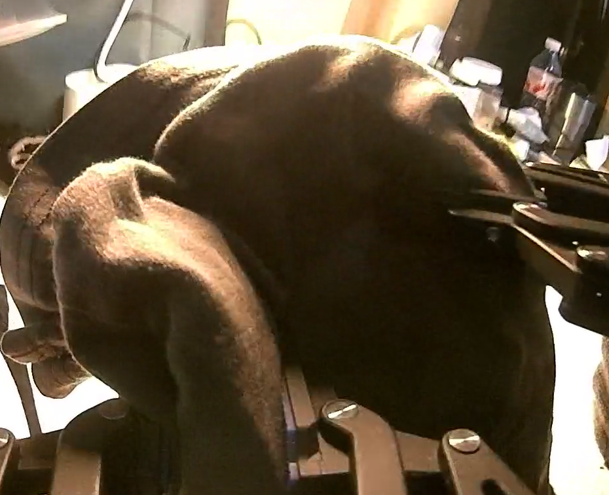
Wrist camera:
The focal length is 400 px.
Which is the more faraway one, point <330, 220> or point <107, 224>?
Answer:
Point <330, 220>.
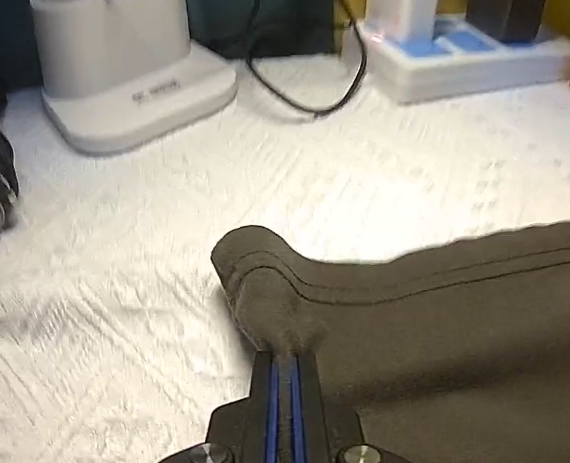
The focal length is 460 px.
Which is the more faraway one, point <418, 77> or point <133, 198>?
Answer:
Point <418, 77>.
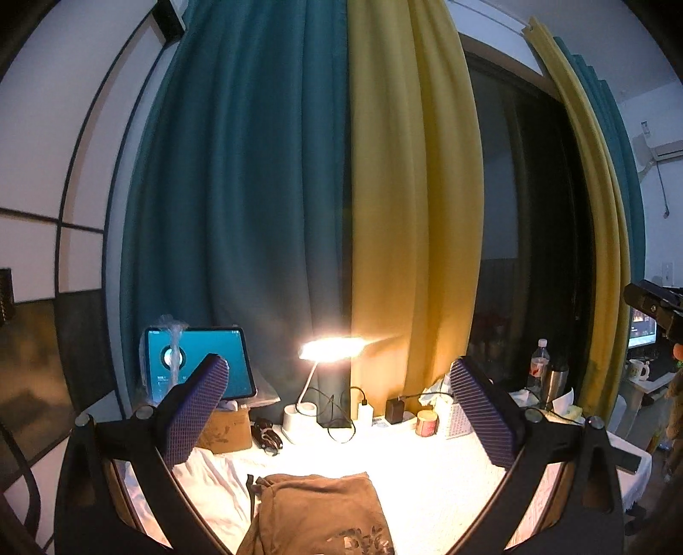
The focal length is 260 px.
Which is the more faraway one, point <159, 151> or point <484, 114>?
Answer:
Point <484, 114>.
